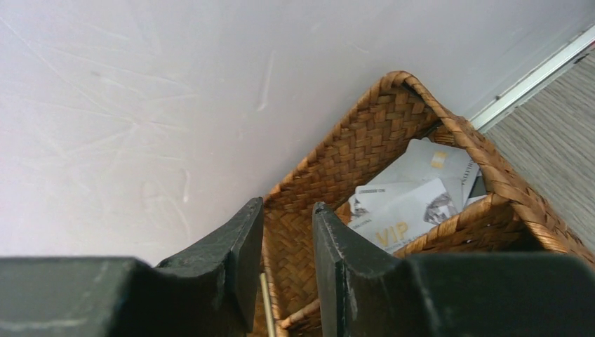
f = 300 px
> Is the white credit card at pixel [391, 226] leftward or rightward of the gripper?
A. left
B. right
B.
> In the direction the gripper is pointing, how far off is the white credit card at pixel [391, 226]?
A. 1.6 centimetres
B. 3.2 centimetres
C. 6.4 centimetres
B.
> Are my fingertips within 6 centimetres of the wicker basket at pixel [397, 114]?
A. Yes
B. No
B.
